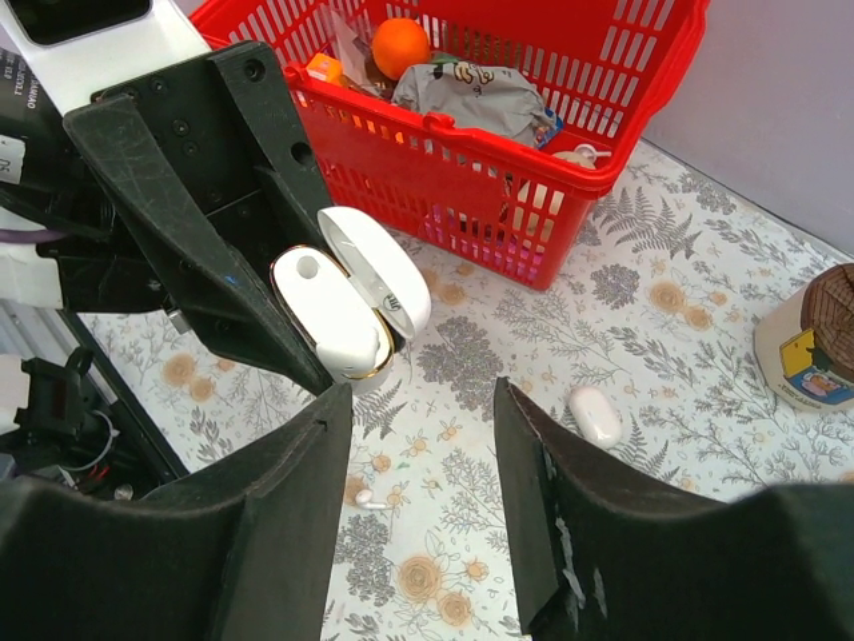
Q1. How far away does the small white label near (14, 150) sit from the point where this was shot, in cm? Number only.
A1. 22.3

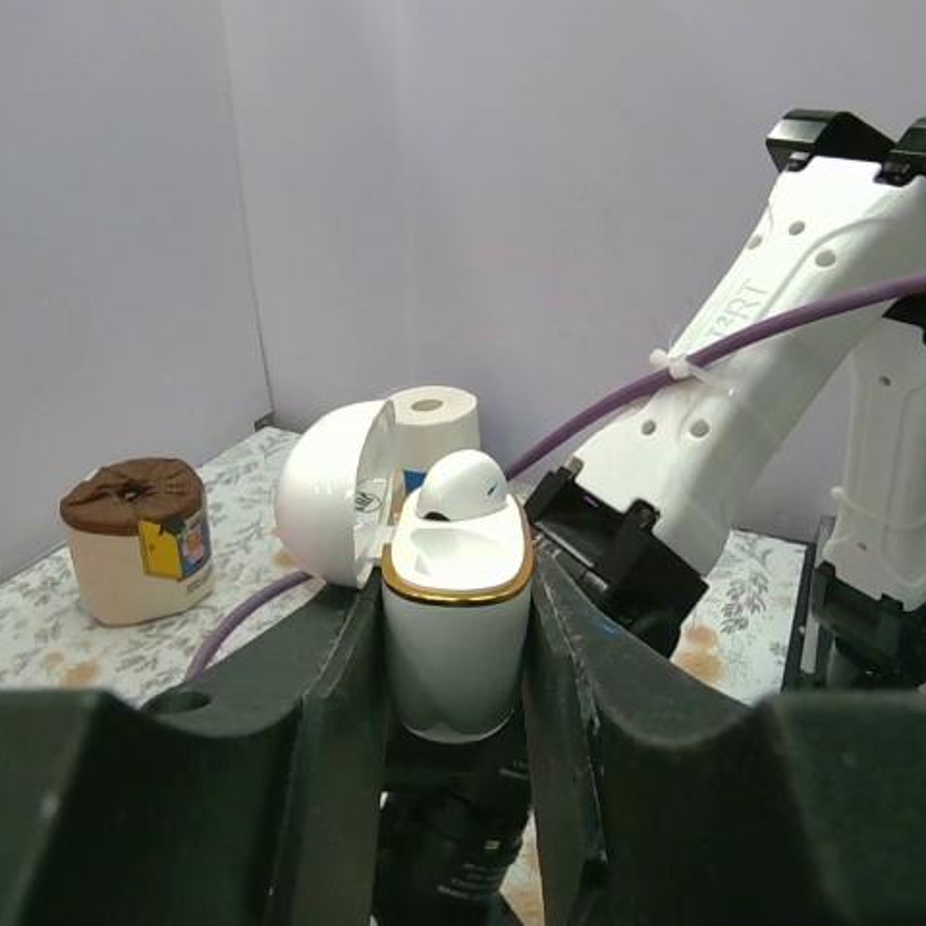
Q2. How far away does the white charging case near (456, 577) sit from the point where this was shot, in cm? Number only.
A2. 10.8

